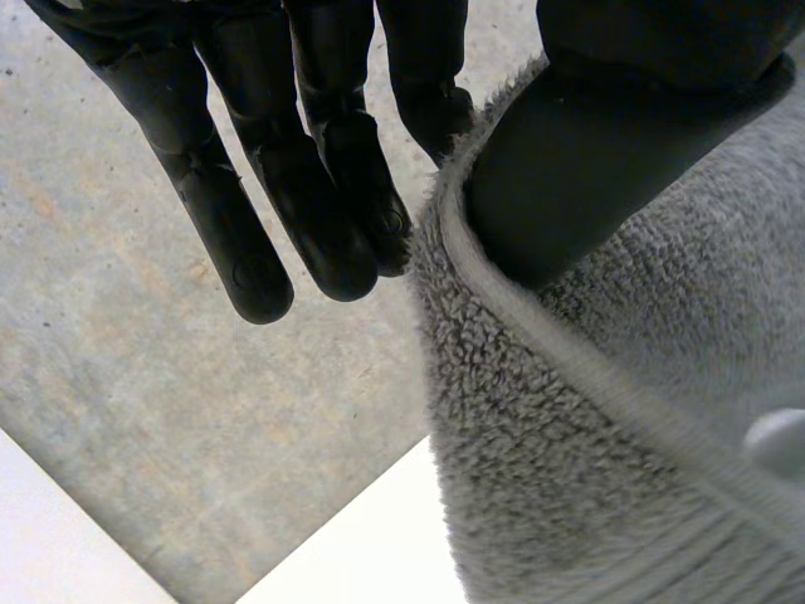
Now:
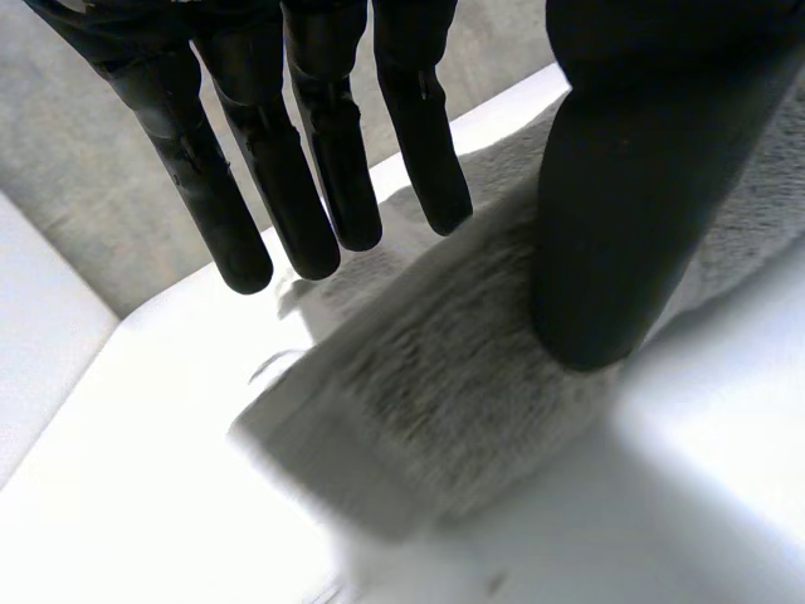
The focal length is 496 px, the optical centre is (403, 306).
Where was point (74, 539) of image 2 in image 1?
out of view
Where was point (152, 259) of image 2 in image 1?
[235, 566]
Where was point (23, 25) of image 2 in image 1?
[136, 404]
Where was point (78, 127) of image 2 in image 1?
[173, 469]
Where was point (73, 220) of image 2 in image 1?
[168, 547]
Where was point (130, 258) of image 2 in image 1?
[215, 569]
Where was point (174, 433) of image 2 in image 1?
out of view
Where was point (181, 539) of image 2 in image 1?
out of view
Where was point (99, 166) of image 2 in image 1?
[190, 496]
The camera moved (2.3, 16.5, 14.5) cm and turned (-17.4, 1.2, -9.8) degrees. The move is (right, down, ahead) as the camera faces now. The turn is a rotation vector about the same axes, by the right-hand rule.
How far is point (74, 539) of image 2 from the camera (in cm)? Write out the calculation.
In image 1: out of view, so can't triangulate
Estimated depth ≈ 26.2 cm
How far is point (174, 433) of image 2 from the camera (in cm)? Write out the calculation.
In image 1: out of view, so can't triangulate
Estimated depth ≈ 30.5 cm
